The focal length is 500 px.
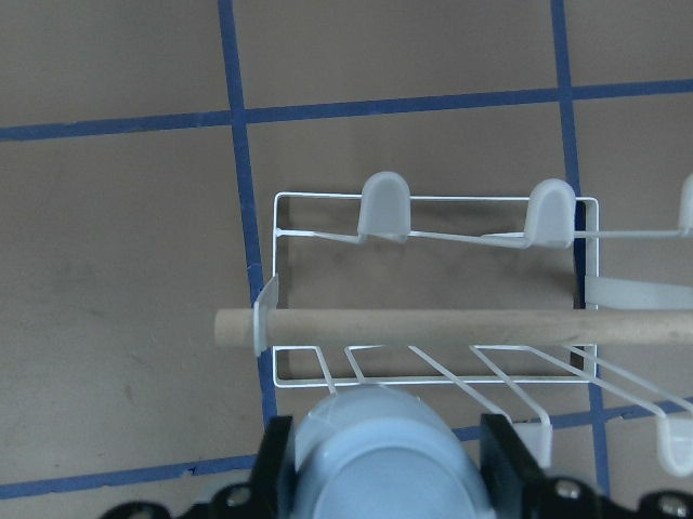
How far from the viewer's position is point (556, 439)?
37.0cm

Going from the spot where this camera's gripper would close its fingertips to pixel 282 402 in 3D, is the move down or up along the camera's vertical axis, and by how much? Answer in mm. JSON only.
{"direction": "down", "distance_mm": 43}

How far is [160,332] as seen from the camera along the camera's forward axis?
1.133ft

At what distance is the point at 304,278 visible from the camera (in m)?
0.351

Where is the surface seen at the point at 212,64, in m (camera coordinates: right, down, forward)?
(-0.093, -0.134, 0.345)

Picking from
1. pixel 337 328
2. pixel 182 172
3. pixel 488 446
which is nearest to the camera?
pixel 488 446

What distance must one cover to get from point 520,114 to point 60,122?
0.319 meters

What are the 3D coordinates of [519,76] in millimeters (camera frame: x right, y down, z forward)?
(123, -132, 362)

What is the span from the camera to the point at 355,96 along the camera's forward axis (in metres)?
0.353

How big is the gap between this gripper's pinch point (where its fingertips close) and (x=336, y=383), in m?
0.196

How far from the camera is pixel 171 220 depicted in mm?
344

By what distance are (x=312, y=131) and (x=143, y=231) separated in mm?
135

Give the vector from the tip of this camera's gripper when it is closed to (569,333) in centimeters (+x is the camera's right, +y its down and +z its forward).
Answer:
(7.0, -3.0, 2.8)

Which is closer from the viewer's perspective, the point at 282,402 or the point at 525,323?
the point at 525,323

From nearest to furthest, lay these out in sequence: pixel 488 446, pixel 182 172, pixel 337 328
pixel 488 446 < pixel 337 328 < pixel 182 172

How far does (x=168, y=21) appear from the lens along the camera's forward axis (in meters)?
0.342

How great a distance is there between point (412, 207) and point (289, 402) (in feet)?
0.534

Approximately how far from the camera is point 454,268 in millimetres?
361

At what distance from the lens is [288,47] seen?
1.144 ft

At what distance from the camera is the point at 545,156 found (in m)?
0.365

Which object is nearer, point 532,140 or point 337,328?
point 337,328

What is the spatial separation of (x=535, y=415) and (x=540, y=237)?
0.698 ft

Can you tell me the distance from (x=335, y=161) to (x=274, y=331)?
0.652 ft

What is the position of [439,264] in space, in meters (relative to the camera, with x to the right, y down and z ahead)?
(0.065, 0.003, 0.360)

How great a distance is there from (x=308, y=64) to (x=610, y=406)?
332 millimetres

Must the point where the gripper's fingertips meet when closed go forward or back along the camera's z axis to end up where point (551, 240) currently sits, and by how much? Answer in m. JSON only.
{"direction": "forward", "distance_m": 0.046}

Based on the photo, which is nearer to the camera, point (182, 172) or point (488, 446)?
point (488, 446)
